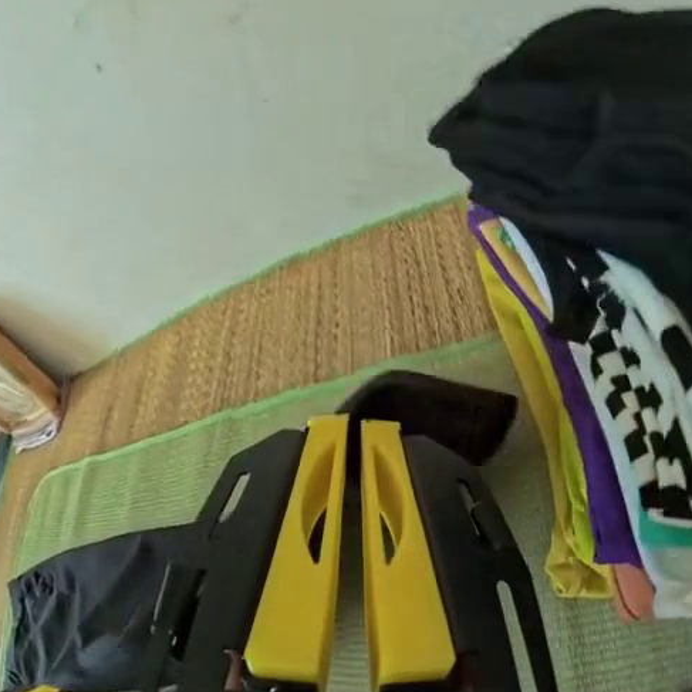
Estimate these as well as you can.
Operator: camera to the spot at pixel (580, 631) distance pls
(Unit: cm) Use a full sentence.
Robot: The spot at pixel (580, 631) has a depth from the camera of 22.7 centimeters.
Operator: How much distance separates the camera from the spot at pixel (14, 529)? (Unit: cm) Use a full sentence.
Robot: Relative to the camera, the spot at pixel (14, 529) sits at a depth of 78.0 centimeters.
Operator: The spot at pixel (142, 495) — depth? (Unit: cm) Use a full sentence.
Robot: The z-distance from the camera to the spot at pixel (142, 495) is 56.5 centimeters.
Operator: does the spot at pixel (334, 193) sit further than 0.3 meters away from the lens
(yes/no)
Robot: yes
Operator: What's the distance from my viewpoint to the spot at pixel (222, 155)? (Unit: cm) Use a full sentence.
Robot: Relative to the camera, the spot at pixel (222, 155) sits at a depth of 56.7 centimeters.
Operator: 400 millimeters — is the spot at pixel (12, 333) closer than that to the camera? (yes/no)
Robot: no
